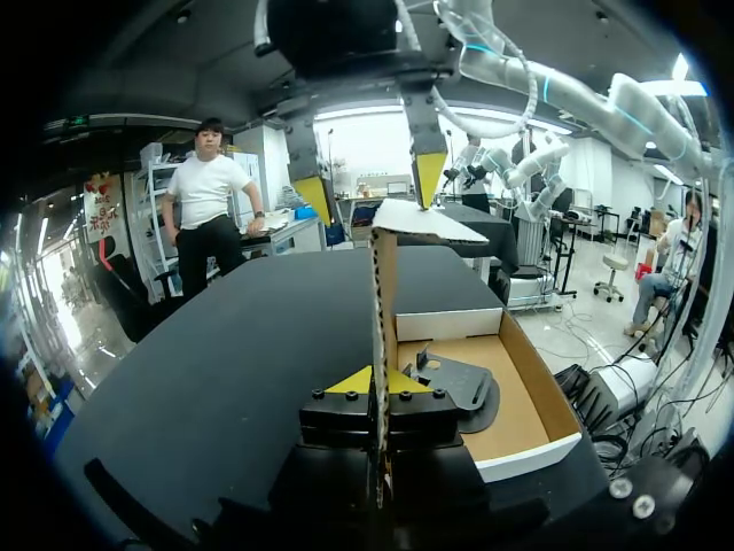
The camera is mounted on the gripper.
What's the camera depth reading for the surface at (x=369, y=178)?
Around 426.1cm.
What's the camera depth reading for the surface at (x=398, y=405)?
Around 7.6cm.
What's the camera depth reading for the stand near (x=453, y=386)?
Around 21.4cm.
What's the camera depth reading for the surface at (x=497, y=165)?
Around 117.9cm.
What's the camera depth reading for the surface at (x=524, y=371)?
Around 21.2cm.
What's the camera depth reading for the surface at (x=280, y=153)?
Around 411.8cm.
What distance is the surface at (x=326, y=179) from the camera at?
About 14.7cm.
I want to know how far the surface at (x=249, y=389) is from the camera.
23.8cm, roughly.
